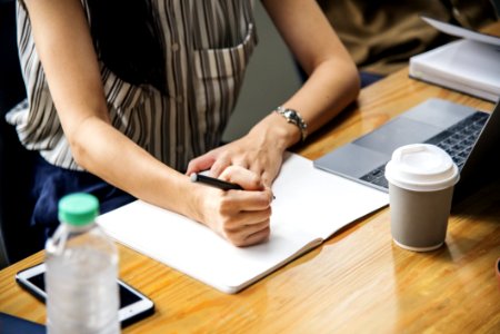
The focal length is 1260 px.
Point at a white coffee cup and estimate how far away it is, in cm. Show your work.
Position in the image: (420, 195)
Edge pixels: (418, 251), (422, 144)
Apparent span = sqrt((422 - 418)^2 + (251 - 144)^2) = 107 px
Physical span: about 12.6 cm
Distance = focal length * physical span / apparent span = 1260 * 12.6 / 107 = 148.4 cm
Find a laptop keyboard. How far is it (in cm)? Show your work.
Position in the image: (446, 141)
Edge pixels: (367, 182), (488, 116)
Apparent span = sqrt((488 - 367)^2 + (182 - 116)^2) = 138 px
Physical span: about 19.5 cm
Distance = focal length * physical span / apparent span = 1260 * 19.5 / 138 = 178.0 cm
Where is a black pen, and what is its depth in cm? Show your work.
Position in the image: (217, 183)
Edge pixels: (191, 176), (275, 197)
Apparent span = sqrt((275 - 191)^2 + (197 - 176)^2) = 87 px
Physical span: about 10.6 cm
Distance = focal length * physical span / apparent span = 1260 * 10.6 / 87 = 153.5 cm
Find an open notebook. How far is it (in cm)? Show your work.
Position in the image: (236, 265)
Edge pixels: (118, 241), (387, 198)
Apparent span = sqrt((387 - 118)^2 + (241 - 198)^2) = 272 px
Physical span: about 33.9 cm
Distance = focal length * physical span / apparent span = 1260 * 33.9 / 272 = 157.0 cm
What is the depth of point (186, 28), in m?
1.93
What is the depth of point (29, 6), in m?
1.75
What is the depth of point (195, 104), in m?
2.01
